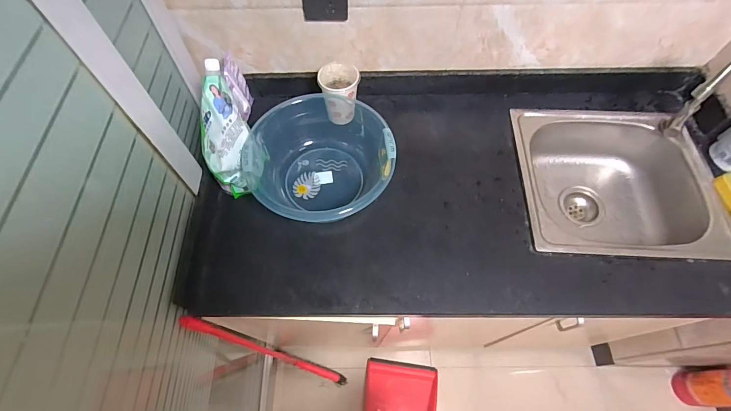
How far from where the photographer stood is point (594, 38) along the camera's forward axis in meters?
0.795

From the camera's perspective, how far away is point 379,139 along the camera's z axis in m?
0.726

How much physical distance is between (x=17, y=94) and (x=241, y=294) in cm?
43.9

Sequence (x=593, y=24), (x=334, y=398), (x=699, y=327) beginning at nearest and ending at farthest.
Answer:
(x=593, y=24) → (x=699, y=327) → (x=334, y=398)

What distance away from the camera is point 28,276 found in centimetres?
35.6

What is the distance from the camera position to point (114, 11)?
56.6 centimetres

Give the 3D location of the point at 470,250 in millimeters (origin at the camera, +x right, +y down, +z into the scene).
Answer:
(210, 89, 725)

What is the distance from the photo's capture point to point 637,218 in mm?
908

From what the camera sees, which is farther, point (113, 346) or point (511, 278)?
point (511, 278)

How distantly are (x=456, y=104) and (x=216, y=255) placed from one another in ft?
2.134

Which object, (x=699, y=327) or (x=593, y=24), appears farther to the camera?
(x=699, y=327)

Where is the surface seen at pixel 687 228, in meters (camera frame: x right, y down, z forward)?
(0.719, 0.052, 0.824)

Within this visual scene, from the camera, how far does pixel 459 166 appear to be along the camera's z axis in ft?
2.615

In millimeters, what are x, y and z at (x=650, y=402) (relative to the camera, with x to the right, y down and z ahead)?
(1031, 716, 1333)

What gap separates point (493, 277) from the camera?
702 millimetres

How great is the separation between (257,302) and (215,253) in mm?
130

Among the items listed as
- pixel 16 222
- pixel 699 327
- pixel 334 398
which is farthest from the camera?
pixel 334 398

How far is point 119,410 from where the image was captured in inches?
19.36

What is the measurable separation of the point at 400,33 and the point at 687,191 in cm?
73.3

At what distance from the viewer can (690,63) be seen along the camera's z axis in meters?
0.864

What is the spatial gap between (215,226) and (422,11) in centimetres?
60.3

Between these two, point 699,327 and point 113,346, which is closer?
point 113,346

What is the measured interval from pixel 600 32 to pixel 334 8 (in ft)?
1.871
